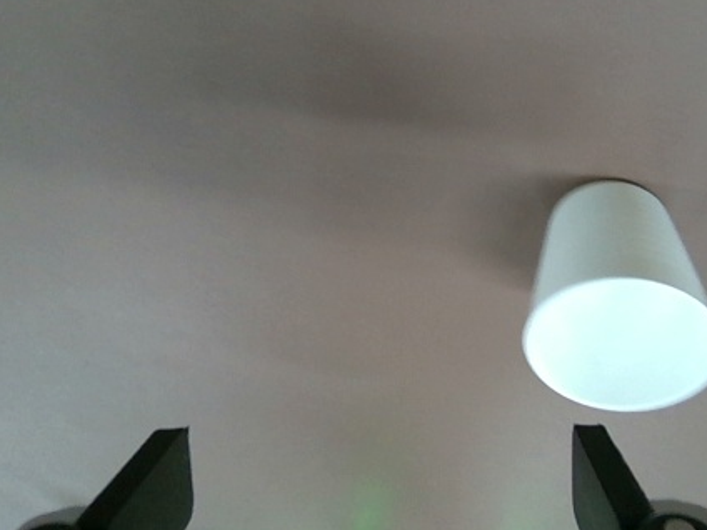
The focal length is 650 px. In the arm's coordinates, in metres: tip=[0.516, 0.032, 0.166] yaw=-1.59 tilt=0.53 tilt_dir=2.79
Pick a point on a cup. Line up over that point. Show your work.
Cup: at (621, 299)
Where the gripper would land: (463, 121)
Error right in the image: about 0.071 m
Error up in the image: about -0.027 m
Image right, in the arm's axes = (cos(yaw), sin(yaw)) = (cos(-1.59), sin(-1.59)) = (-0.019, -1.000)
Image up, in the arm's axes = (-sin(yaw), cos(yaw)) = (1.000, -0.019)
Move = error right * image right + error up * image up = 0.071 * (-0.019, -1.000) + (-0.027) * (1.000, -0.019) = (-0.028, -0.070) m
Goal = tip + move = (0.516, 0.032) + (-0.028, -0.070) = (0.488, -0.038) m
Length of the move = sqrt((-0.028)^2 + (-0.070)^2) = 0.075 m
Lined up before the move (within 0.02 m)? 0.075 >= 0.02, so no
